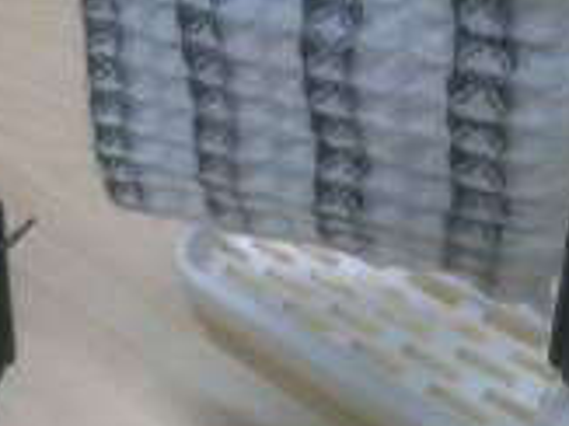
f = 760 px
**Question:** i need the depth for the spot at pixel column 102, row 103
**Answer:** Approx. 22 cm.

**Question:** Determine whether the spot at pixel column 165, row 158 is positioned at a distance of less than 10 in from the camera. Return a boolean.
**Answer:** True

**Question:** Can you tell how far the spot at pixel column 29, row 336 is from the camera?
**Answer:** Approx. 32 cm.

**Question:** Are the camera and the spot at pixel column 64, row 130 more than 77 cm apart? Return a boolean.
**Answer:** False

